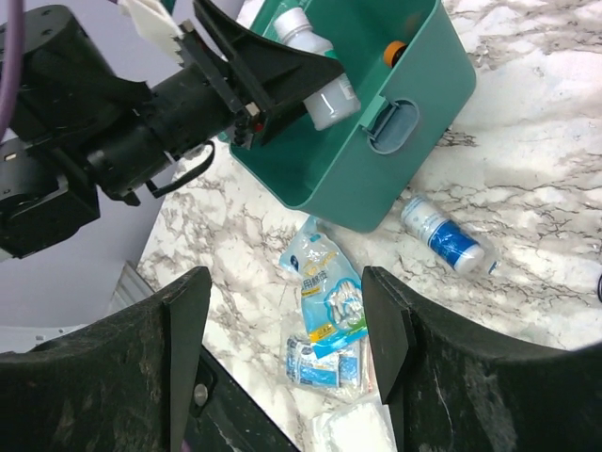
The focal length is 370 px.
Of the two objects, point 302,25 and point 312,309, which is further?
point 312,309

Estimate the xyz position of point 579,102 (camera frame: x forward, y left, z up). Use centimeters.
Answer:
(31.3, -23.7, 10.7)

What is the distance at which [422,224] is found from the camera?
0.34 m

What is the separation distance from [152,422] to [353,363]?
326 millimetres

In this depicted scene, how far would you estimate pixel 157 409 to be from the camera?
3.61 inches

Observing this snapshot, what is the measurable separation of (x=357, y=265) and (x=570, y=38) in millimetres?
291

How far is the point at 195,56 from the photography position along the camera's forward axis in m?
0.27

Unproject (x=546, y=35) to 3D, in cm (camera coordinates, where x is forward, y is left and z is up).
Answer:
(34.3, -22.8, 18.0)

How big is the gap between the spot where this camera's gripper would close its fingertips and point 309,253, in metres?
0.28

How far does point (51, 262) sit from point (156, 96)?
0.57 m

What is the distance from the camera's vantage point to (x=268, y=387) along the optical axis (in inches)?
18.09

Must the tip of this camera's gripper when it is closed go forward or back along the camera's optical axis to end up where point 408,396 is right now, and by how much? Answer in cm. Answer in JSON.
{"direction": "back", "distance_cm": 5.9}

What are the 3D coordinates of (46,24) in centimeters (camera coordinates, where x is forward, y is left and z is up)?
(21.0, 14.7, 11.7)

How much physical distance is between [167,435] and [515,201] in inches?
13.04

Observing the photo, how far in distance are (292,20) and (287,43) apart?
0.73 inches

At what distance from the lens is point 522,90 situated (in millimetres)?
345

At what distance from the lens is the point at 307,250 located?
0.43m

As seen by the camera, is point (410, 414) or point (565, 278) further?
point (565, 278)

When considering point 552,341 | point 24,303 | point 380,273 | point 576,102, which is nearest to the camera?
point 380,273

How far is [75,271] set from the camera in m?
0.72

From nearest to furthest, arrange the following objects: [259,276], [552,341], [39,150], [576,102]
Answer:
[39,150] → [552,341] → [576,102] → [259,276]

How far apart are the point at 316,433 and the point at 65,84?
389 mm

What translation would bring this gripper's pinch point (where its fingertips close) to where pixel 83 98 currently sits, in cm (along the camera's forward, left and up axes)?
(7.7, 12.8, 9.8)

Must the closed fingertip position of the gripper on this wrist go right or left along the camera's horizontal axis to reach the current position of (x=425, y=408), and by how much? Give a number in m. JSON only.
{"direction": "right", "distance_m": 0.033}

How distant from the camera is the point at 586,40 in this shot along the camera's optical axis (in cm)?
32.1

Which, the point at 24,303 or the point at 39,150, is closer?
the point at 39,150

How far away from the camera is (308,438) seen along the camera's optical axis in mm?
407
